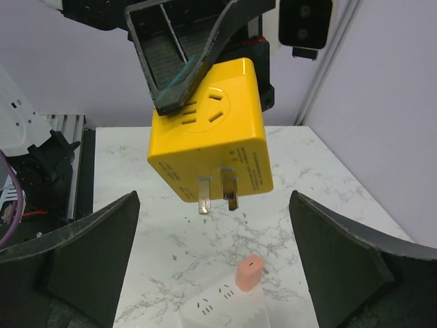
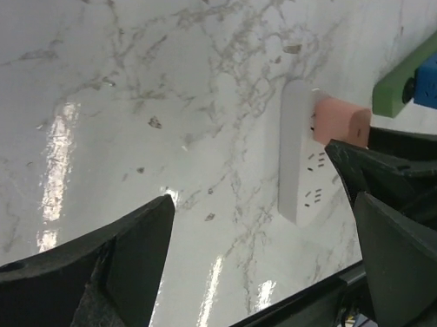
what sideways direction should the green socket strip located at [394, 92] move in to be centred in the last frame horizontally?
left
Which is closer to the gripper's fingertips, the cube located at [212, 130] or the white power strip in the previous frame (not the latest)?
cube
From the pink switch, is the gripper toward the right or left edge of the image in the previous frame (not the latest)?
left
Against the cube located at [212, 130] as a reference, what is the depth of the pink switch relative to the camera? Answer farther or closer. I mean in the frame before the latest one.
farther
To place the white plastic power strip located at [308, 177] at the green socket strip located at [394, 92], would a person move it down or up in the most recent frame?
up
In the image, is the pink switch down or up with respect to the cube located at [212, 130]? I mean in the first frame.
down
